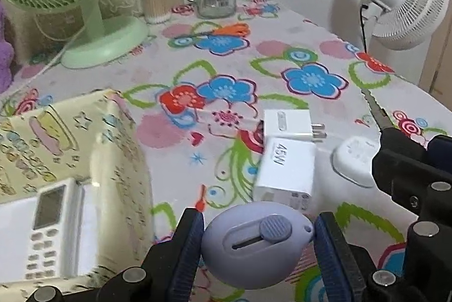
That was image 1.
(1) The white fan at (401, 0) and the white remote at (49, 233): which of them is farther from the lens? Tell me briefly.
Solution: The white fan.
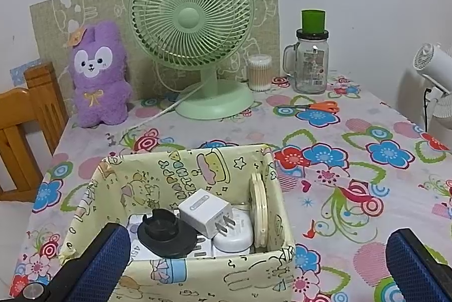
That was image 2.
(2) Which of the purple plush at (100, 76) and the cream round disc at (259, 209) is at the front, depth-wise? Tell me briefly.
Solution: The cream round disc, it seems.
